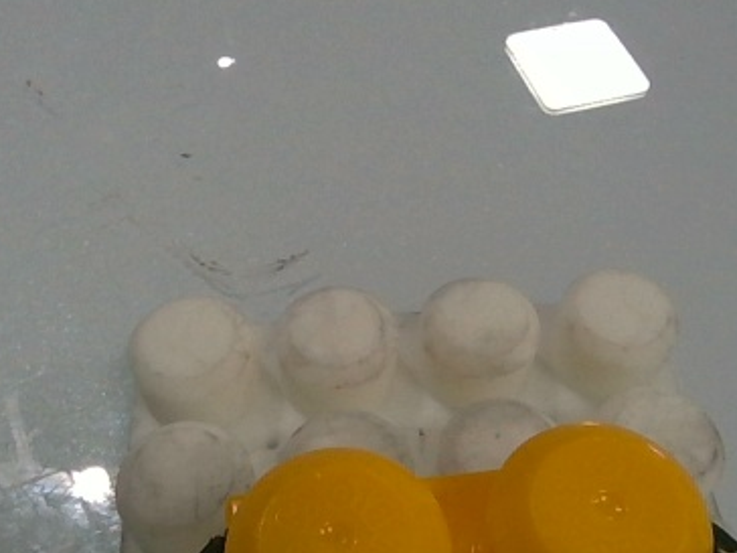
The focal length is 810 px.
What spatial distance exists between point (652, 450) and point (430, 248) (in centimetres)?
13.6

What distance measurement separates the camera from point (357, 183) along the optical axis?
0.239 meters

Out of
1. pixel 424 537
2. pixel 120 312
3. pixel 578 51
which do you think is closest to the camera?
pixel 424 537

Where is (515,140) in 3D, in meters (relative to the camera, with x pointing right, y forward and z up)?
(0.045, 0.252, 0.041)

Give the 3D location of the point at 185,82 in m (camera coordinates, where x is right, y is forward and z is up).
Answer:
(-0.059, 0.269, 0.062)

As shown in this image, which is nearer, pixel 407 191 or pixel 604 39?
pixel 407 191

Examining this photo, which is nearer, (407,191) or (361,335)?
(361,335)

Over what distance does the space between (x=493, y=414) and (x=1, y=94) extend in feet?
0.641

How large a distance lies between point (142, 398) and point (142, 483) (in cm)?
2.5

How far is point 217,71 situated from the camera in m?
0.272

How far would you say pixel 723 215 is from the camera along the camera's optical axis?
23.2 centimetres

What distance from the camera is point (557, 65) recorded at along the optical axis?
0.901 ft

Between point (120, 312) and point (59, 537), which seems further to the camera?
point (120, 312)

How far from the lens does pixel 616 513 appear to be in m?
0.085

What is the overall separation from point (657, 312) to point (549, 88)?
112mm

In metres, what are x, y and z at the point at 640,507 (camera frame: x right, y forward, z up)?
(0.029, 0.085, -0.025)

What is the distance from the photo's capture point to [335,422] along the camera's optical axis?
164mm

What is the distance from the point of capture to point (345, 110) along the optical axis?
0.260 metres

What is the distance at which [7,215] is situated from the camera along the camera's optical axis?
0.231m

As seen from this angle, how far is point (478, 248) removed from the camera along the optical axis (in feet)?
0.730

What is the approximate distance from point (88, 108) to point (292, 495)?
0.675ft

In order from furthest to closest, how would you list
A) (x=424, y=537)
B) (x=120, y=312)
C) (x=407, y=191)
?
(x=407, y=191) > (x=120, y=312) > (x=424, y=537)

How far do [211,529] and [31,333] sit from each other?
85 mm
